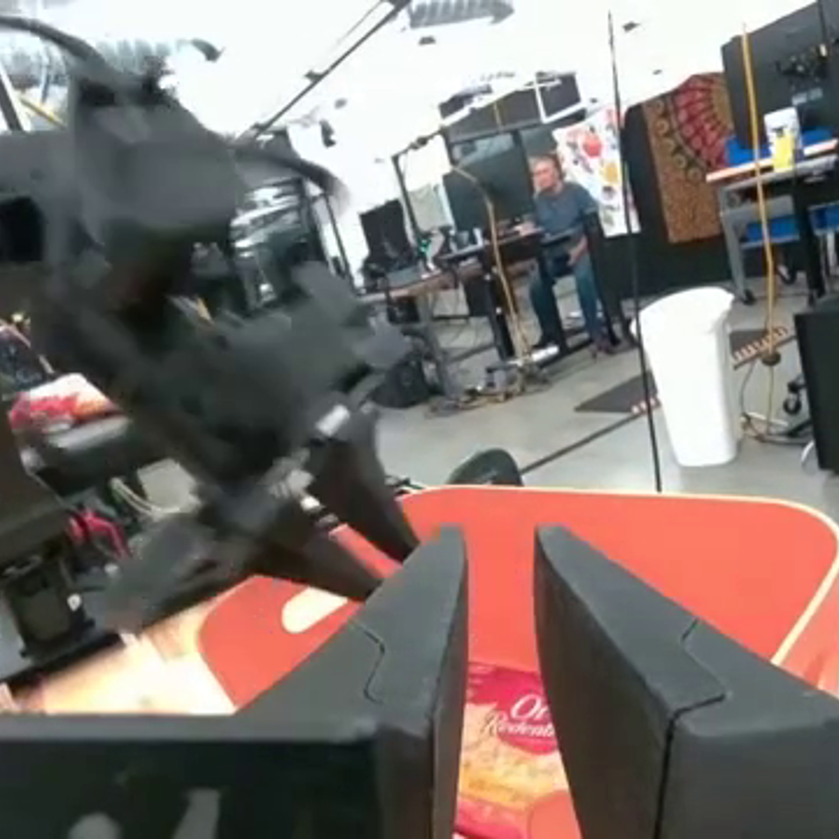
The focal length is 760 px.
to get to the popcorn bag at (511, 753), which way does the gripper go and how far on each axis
3 cm to the right, 21 cm down, 18 cm forward
